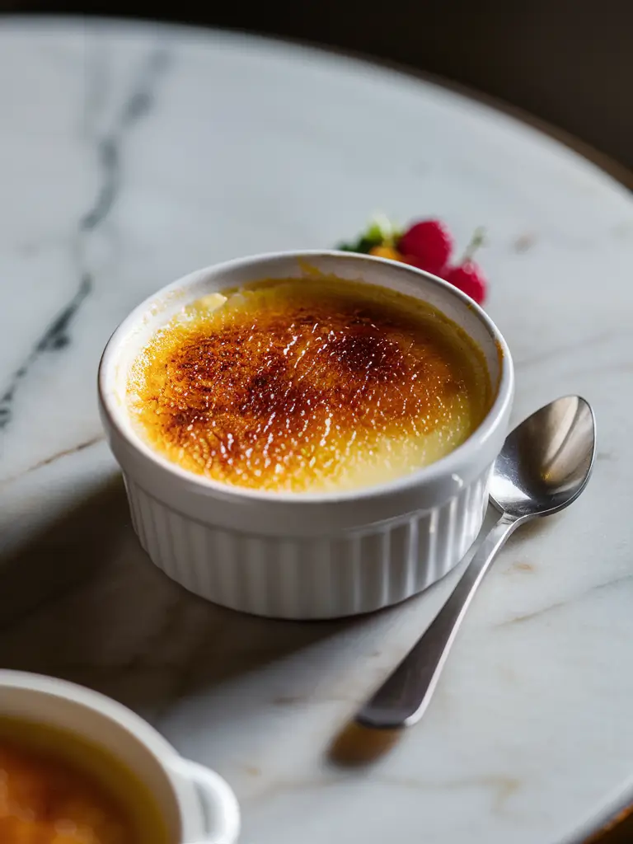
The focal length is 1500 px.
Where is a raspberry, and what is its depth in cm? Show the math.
Pixel: (427, 246)
Opposite edges: (410, 227), (446, 265)
Span in pixels = sqrt((446 - 410)^2 + (265 - 227)^2) = 52 px
Actual span ≈ 1.5 cm
Depth = focal length * actual span / span in pixels = 1500 * 1.5 / 52 = 43.3 cm
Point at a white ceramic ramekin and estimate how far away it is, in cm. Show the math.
Pixel: (305, 525)
Opposite edges: (122, 467), (487, 485)
Span in pixels = sqrt((487 - 122)^2 + (485 - 467)^2) = 365 px
Actual span ≈ 8.1 cm
Depth = focal length * actual span / span in pixels = 1500 * 8.1 / 365 = 33.3 cm
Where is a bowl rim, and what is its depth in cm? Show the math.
Pixel: (283, 495)
Opposite edges: (97, 377), (508, 405)
Span in pixels = sqrt((508 - 97)^2 + (405 - 377)^2) = 412 px
Actual span ≈ 9.1 cm
Depth = focal length * actual span / span in pixels = 1500 * 9.1 / 412 = 33.1 cm
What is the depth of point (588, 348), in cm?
42.5
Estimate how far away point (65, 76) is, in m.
0.552
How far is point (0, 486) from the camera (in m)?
0.376
